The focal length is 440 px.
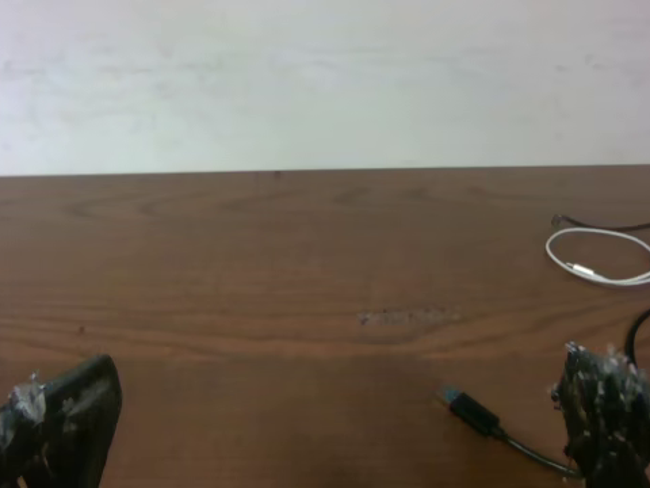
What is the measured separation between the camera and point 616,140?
586mm

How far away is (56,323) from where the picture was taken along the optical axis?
1.198 feet

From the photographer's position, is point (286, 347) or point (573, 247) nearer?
point (286, 347)

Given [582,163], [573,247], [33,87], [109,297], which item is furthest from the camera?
[582,163]

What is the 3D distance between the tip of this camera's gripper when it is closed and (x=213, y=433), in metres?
0.211

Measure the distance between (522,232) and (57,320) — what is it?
1.478 ft

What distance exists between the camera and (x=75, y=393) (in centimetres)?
7.9

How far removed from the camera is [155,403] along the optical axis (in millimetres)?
295

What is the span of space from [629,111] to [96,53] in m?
0.686

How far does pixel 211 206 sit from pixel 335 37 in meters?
0.253

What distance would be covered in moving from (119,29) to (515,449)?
0.591 meters

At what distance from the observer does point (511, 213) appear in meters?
0.499

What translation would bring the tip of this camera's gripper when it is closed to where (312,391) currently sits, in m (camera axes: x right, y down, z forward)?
(-0.010, 0.066, 0.205)

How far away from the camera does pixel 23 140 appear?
1.985 ft

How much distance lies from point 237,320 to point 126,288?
119 millimetres

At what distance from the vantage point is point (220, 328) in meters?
0.354

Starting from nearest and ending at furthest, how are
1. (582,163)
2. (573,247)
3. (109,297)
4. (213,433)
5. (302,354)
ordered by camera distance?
1. (213,433)
2. (302,354)
3. (109,297)
4. (573,247)
5. (582,163)

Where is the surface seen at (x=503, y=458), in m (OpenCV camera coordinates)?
(0.104, 0.125, 0.254)

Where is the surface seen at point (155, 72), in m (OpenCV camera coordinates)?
(-0.214, -0.216, 0.554)

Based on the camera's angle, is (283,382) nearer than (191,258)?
Yes

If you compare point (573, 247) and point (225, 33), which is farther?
point (225, 33)

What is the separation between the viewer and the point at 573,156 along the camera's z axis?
1.967ft

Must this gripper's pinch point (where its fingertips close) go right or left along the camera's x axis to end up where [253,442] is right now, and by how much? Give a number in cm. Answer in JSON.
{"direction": "left", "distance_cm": 4.4}

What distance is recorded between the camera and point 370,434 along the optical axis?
271mm

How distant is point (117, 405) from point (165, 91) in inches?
21.72

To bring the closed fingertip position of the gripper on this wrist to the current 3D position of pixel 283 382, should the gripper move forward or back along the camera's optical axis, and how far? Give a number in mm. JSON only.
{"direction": "forward", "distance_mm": 212}

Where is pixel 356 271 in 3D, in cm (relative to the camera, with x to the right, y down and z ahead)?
(3.0, 2.6, 41.4)
